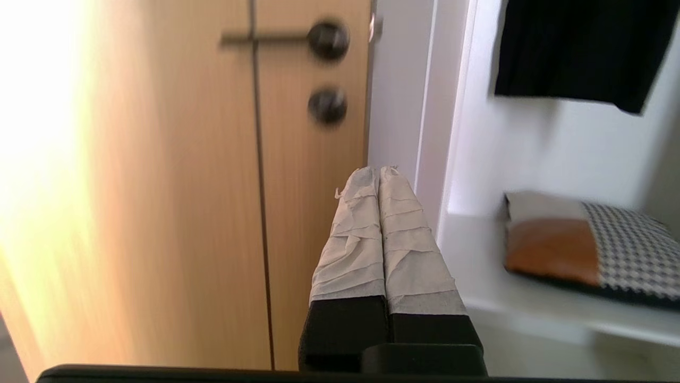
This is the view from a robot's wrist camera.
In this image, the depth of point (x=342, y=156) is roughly 54.5 centimetres.
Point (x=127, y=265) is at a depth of 72.8 centimetres.
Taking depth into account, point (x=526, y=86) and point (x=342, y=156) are 64.6 centimetres apart.
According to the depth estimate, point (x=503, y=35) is 98.2 centimetres from the camera.
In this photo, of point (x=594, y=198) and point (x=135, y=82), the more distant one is point (x=594, y=198).
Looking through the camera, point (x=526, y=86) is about 90.5 centimetres away.
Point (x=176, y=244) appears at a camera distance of 67.7 centimetres.
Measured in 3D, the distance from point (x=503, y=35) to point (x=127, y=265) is 112.7 centimetres.
